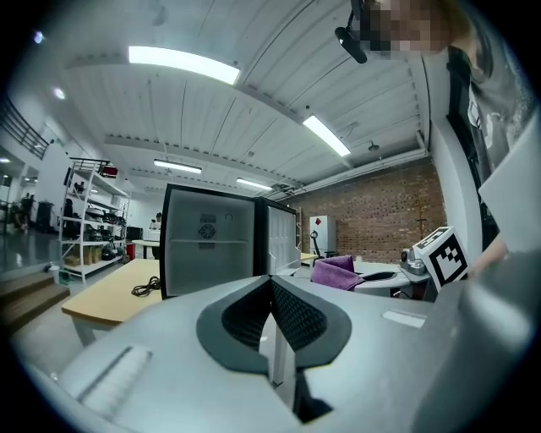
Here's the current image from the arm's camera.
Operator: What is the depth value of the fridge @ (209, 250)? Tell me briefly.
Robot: The fridge @ (209, 250) lies at roughly 0.64 m from the camera.
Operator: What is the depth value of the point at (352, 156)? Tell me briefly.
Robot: The point at (352, 156) lies at roughly 2.49 m from the camera.
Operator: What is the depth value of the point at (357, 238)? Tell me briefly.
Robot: The point at (357, 238) lies at roughly 2.75 m from the camera.
